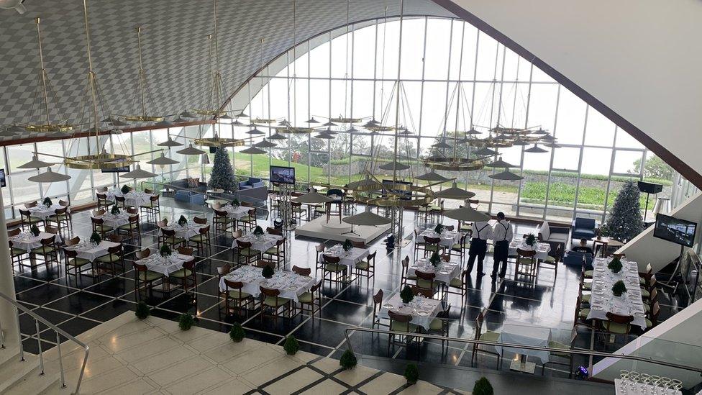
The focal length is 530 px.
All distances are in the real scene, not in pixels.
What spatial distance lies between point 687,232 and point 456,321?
7.28m

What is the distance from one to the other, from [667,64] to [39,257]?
50.9 feet

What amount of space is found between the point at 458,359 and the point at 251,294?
4.56m

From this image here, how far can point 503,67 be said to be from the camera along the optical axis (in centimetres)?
1997

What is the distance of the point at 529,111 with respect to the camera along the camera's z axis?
19984 mm

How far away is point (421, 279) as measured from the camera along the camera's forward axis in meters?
12.0

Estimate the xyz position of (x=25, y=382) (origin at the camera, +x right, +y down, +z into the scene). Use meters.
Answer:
(-4.67, 2.65, 7.55)

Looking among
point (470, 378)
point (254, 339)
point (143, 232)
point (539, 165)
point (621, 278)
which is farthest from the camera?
point (539, 165)

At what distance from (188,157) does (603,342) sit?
21008 mm

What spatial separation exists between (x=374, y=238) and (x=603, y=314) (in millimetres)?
8046

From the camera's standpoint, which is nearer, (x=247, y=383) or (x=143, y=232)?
(x=247, y=383)

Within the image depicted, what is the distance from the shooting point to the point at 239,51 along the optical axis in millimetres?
21125

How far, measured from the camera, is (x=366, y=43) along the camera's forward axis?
22328 mm

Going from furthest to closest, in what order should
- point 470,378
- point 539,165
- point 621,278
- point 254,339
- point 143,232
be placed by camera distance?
point 539,165
point 143,232
point 621,278
point 254,339
point 470,378

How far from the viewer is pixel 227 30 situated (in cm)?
1833

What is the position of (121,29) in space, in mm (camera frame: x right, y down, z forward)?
(-6367, -4663, 14570)

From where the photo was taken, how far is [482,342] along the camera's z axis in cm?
829

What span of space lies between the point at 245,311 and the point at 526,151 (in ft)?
33.7

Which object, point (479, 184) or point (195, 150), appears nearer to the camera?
point (195, 150)

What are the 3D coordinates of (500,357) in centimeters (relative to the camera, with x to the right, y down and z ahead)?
(241, 259, 848)

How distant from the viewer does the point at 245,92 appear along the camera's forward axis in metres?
25.2

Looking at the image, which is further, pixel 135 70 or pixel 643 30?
pixel 135 70

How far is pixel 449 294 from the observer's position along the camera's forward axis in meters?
12.7
